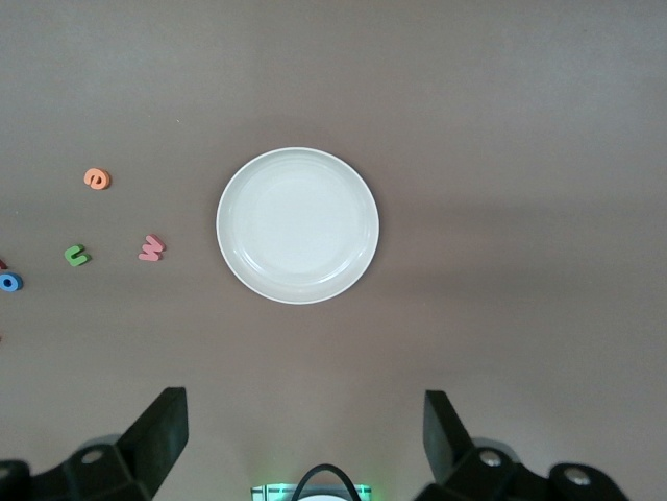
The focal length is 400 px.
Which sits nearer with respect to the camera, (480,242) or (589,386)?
(480,242)

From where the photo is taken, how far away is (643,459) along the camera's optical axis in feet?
2.149

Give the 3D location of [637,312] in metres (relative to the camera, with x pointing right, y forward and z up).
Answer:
(0.431, 0.572, -0.087)

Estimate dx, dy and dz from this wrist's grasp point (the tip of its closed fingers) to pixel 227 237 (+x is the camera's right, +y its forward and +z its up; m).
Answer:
(-0.124, 0.338, 0.078)

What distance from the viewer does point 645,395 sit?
0.617 m

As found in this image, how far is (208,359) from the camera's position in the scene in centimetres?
57.8

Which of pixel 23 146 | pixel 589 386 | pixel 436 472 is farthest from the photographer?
pixel 589 386

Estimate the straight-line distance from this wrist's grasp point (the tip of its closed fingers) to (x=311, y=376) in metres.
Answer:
0.446

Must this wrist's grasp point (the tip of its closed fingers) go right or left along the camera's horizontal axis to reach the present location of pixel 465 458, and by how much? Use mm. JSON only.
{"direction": "right", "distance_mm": 45}

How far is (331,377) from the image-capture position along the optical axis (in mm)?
593

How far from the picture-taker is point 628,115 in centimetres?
48.7

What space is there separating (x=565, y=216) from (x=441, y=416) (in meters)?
0.490

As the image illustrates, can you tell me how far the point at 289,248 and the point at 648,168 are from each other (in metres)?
0.470

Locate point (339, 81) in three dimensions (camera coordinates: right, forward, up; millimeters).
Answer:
(4, 466, 197)

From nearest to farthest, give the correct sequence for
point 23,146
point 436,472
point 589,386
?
point 436,472 → point 23,146 → point 589,386

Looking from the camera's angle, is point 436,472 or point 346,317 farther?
point 346,317

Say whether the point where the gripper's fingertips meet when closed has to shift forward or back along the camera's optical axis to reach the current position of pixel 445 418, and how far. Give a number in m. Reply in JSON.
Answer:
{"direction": "back", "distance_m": 0.039}

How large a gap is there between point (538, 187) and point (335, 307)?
0.307m

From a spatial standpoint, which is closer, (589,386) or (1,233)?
(1,233)

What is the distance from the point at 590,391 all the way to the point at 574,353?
7.8cm

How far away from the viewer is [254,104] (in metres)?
0.472

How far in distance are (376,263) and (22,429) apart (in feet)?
1.943

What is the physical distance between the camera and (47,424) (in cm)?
60.7

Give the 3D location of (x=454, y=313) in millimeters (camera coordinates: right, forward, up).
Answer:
(166, 564, -86)

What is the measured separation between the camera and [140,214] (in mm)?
509

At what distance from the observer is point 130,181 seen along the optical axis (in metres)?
0.495

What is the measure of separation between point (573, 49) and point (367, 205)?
29.8cm
